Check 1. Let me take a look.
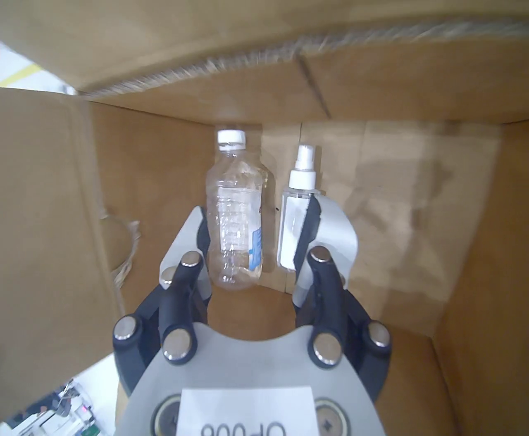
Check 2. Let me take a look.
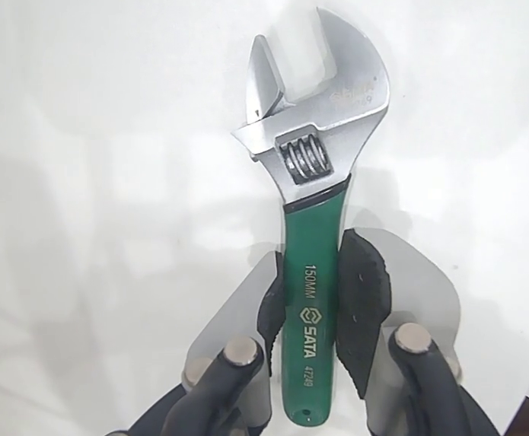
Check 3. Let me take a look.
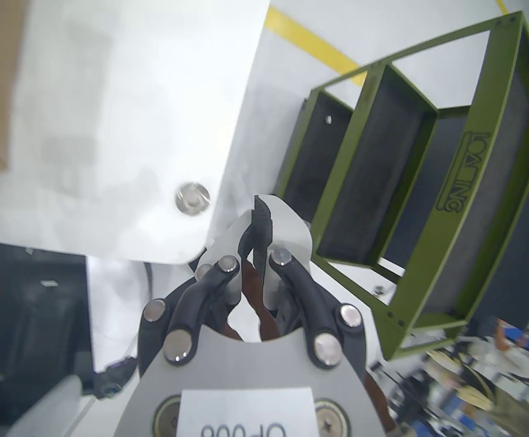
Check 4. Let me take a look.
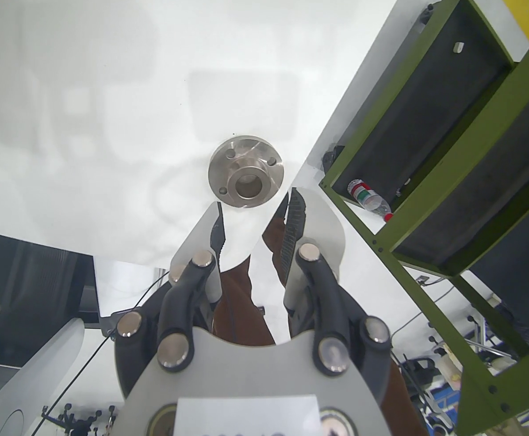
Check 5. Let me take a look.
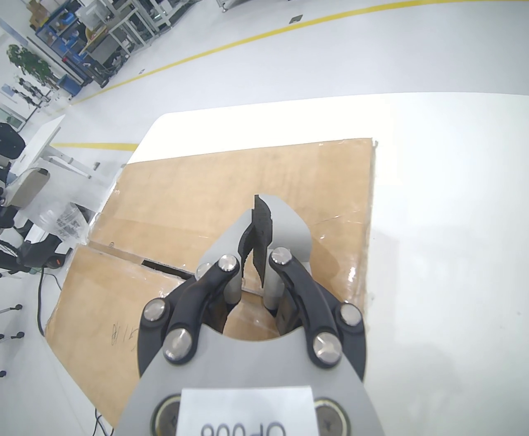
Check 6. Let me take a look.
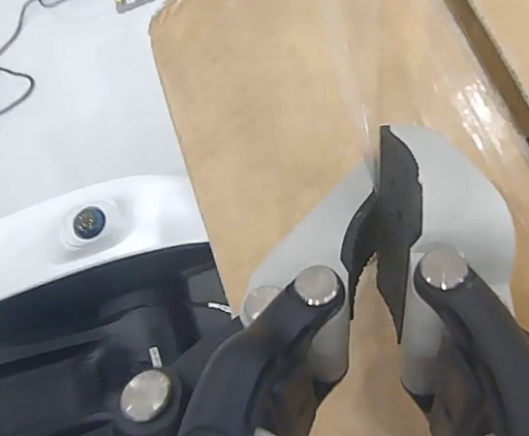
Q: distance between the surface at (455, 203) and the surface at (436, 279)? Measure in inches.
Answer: 0.8 inches
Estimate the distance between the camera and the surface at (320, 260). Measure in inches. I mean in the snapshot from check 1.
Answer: Estimated at 3.3 inches.
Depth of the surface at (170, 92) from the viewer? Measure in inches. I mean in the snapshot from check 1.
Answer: Depth: 4.8 inches.
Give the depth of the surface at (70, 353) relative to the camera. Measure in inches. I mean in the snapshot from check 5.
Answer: 7.0 inches, roughly.
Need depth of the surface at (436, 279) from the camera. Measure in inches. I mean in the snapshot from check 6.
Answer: Estimated at 3.2 inches.
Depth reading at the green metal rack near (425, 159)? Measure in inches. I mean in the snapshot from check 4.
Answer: It's roughly 31.2 inches from the lens.
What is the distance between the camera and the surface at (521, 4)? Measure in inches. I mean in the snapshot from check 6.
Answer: 5.8 inches.
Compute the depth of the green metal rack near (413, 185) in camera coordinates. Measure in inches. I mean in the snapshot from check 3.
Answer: Estimated at 28.8 inches.
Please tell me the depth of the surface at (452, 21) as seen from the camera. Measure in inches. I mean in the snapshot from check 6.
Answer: The camera is 6.1 inches from the surface at (452, 21).
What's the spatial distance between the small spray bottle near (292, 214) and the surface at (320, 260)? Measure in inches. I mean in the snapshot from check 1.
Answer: Roughly 4.9 inches in a straight line.
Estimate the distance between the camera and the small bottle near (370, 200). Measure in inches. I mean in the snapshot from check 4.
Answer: It's about 27.9 inches away.
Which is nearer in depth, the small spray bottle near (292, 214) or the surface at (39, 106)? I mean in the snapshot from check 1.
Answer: Should be the surface at (39, 106).
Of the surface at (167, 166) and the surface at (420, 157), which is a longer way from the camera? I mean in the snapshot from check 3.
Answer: Looks like the surface at (420, 157).
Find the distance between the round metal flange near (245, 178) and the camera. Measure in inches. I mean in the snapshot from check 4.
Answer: The camera is 5.5 inches from the round metal flange near (245, 178).
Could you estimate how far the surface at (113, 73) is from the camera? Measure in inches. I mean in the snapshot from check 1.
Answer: Around 4.1 inches.
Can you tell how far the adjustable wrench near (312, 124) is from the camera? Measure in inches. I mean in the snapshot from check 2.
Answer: I'd estimate 3.9 inches.
